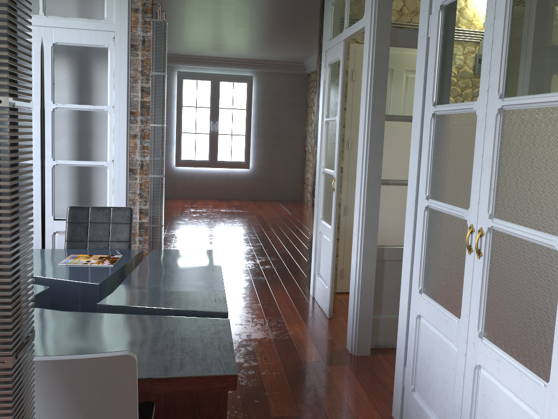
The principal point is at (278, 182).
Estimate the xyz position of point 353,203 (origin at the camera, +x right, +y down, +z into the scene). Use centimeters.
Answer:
(68, 19, 444)

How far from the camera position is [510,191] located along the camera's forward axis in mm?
1672

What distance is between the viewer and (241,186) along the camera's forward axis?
1056 cm

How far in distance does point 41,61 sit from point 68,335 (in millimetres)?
2521

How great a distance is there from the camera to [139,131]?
3.78 meters

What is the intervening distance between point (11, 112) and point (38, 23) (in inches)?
132

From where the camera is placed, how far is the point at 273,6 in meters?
5.87

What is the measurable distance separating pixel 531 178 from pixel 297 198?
9.24 meters

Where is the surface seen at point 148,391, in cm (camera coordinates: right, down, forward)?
(-42, 67, 156)

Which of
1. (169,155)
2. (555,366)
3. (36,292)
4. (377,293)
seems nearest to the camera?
(555,366)

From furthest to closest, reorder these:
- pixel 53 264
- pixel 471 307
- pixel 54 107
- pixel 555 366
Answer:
pixel 54 107
pixel 53 264
pixel 471 307
pixel 555 366

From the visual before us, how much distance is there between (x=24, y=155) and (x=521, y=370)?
3.87 m

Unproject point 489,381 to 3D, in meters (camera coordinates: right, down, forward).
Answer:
(0.77, 0.72, 1.76)

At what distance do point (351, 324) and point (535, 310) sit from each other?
1846 mm

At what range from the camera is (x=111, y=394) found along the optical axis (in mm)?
1180

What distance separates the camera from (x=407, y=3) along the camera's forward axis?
4.36 metres

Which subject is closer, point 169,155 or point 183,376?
point 183,376

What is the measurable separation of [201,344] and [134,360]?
2.21 feet

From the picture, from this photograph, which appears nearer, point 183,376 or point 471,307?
point 183,376

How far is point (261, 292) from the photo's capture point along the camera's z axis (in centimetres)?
444

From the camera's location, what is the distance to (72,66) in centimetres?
399

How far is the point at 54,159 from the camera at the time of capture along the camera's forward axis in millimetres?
4042
